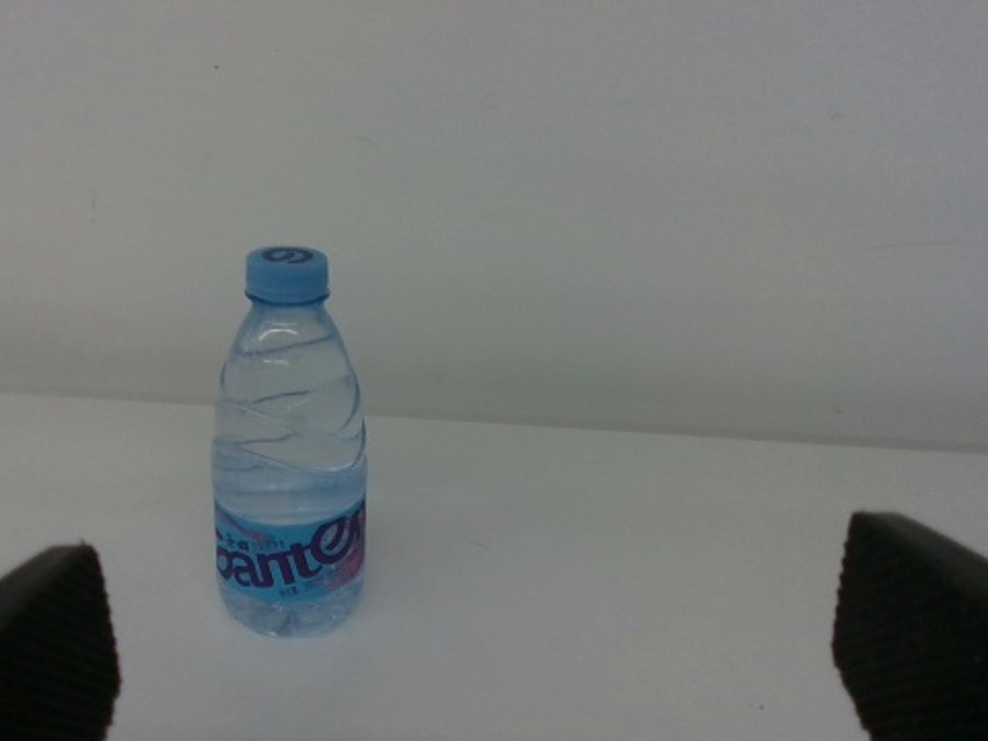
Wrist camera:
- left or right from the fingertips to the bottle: Left.
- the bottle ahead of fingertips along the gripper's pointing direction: 0.232 m.
